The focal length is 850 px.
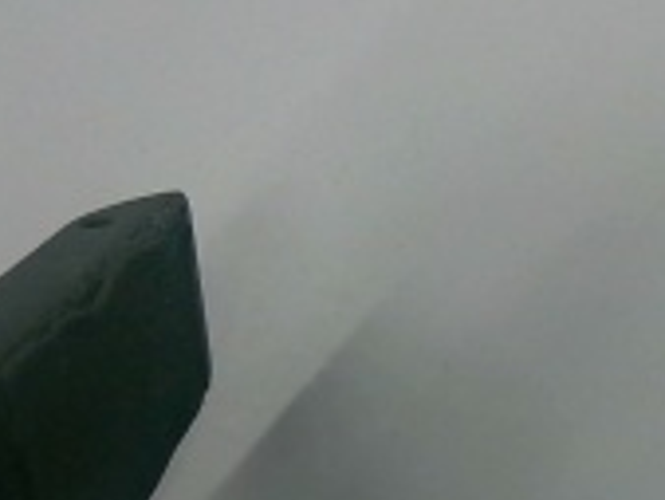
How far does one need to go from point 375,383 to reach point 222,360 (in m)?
0.022

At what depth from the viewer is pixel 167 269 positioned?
92 mm

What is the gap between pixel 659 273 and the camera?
11.1cm

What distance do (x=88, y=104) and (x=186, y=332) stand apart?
63 millimetres

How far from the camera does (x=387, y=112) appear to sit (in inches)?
5.23

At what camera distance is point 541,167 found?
123 millimetres

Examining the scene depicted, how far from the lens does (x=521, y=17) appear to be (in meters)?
0.136

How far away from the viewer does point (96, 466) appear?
0.255 feet

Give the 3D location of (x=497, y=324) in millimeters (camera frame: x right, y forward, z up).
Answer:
(23, 114, -10)

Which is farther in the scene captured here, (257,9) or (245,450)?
(257,9)

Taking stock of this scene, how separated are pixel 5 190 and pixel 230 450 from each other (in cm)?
5.6

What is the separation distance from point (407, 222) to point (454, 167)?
11 millimetres

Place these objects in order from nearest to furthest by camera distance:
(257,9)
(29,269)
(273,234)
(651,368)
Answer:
(29,269) < (651,368) < (273,234) < (257,9)

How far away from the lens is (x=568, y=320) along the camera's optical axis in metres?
0.112

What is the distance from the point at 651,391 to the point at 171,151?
0.080 meters

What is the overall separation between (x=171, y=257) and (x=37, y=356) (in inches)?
0.94

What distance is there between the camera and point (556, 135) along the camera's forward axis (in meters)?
0.125

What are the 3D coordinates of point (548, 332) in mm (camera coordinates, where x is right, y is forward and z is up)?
(29, 111, -11)

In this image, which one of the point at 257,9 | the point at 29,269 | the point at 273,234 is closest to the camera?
the point at 29,269

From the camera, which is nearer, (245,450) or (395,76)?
(245,450)

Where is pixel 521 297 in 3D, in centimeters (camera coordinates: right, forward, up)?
(2.6, 11.5, -0.6)

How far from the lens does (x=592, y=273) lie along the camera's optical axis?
11.4 centimetres
